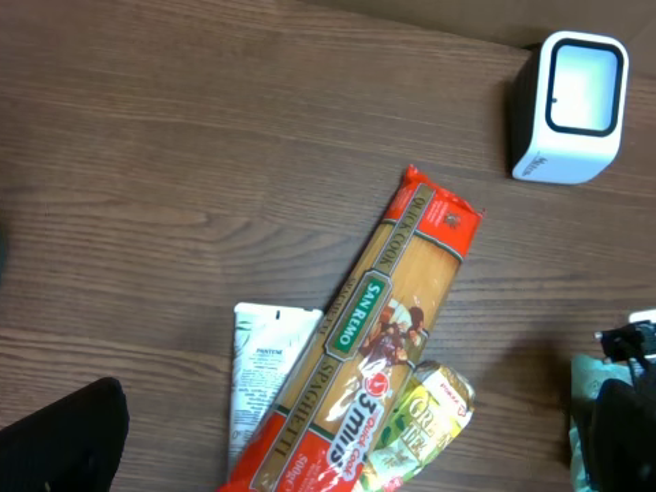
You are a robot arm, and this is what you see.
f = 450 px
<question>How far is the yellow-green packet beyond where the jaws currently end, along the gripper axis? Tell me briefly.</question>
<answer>180 millimetres forward.</answer>
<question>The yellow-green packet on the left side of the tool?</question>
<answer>No</answer>
